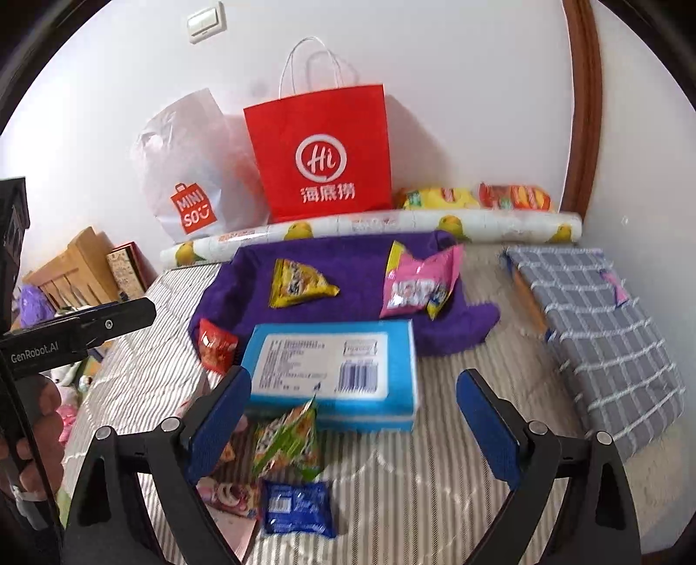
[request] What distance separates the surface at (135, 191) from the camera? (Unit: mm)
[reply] Its depth is about 524 mm.
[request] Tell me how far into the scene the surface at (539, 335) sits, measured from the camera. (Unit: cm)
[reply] The depth is 27.5 cm.
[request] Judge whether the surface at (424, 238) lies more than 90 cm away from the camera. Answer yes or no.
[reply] no
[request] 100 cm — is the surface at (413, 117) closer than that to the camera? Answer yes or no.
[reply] yes
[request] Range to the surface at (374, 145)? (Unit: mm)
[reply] It's roughly 378 mm from the lens.
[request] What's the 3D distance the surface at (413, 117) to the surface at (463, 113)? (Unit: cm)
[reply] My estimate is 10.7 cm.
